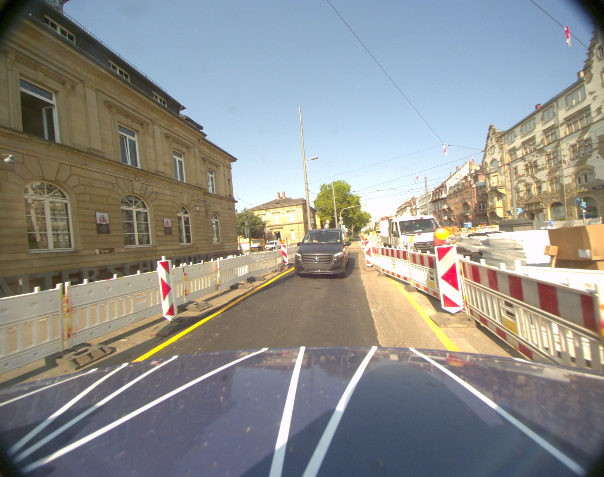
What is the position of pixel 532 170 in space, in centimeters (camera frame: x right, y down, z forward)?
(3852, -1181, 3567)

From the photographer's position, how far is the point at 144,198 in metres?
11.8

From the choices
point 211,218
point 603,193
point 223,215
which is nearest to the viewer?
point 211,218

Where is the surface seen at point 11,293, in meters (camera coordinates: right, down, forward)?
(-9.51, 1.72, 6.90)

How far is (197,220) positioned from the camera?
1563 cm

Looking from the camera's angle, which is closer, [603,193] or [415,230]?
[415,230]

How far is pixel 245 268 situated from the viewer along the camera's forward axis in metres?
8.13

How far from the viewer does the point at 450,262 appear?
3366mm

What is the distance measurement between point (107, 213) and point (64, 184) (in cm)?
179

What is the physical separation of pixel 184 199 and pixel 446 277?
612 inches

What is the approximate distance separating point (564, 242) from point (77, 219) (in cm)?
1433

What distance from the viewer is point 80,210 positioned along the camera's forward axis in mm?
8973

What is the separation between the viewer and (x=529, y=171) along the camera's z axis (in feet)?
119

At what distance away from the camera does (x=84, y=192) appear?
920 cm

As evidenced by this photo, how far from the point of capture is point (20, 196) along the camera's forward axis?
7.42 meters

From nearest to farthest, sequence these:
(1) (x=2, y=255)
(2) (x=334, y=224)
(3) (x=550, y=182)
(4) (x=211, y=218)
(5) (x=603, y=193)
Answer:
(1) (x=2, y=255) → (4) (x=211, y=218) → (5) (x=603, y=193) → (3) (x=550, y=182) → (2) (x=334, y=224)

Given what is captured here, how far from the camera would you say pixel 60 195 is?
8.97 metres

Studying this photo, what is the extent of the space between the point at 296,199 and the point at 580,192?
1835 inches

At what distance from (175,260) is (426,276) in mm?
13259

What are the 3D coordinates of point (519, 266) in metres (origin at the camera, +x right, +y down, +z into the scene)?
(3.99, 0.48, 3.92)

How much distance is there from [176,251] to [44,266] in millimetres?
5959

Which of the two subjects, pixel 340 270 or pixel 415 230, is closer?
pixel 340 270
